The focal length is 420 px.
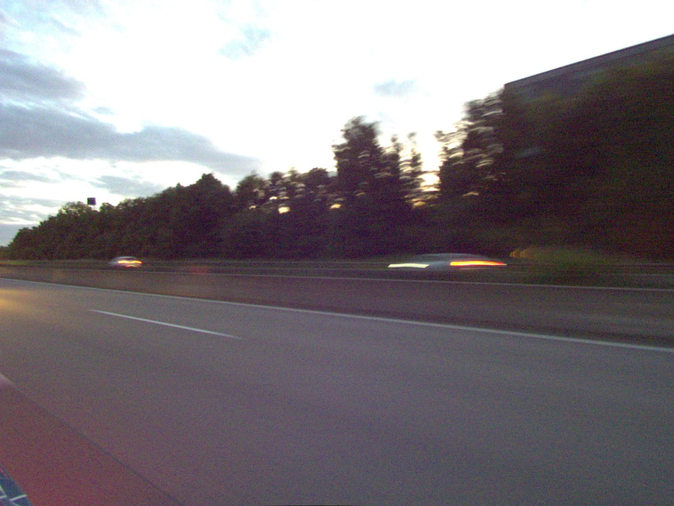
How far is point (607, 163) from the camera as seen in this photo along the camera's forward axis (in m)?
32.0

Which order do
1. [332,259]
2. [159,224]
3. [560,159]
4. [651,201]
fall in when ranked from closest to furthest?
[651,201] → [560,159] → [332,259] → [159,224]

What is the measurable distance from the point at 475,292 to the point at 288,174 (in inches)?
1914

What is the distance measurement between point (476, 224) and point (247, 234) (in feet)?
94.8

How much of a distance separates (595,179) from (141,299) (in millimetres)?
34383

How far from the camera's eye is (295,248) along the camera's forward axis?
47984 millimetres

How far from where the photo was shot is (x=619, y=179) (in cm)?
2757

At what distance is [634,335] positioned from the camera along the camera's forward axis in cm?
736

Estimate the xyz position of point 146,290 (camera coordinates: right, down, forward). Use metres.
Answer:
(-8.35, 1.58, 18.05)

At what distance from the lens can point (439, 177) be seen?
1664 inches

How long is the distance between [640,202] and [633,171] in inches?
87.9

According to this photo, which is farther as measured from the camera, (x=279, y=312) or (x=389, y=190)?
(x=389, y=190)

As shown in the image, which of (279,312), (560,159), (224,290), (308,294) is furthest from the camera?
(560,159)

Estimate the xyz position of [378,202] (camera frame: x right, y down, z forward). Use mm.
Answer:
(4247, -5051, 43501)

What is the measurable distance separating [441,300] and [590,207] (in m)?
27.0

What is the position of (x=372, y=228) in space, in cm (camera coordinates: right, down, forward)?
(335, -233, 4101)

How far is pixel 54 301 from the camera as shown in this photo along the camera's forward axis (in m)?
15.2

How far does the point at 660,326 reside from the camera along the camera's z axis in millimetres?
7224

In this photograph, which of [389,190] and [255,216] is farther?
[255,216]

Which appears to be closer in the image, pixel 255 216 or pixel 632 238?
pixel 632 238

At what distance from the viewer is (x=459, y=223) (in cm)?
3568

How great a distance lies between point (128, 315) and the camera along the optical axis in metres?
11.1

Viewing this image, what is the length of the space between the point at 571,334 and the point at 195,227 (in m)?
59.3
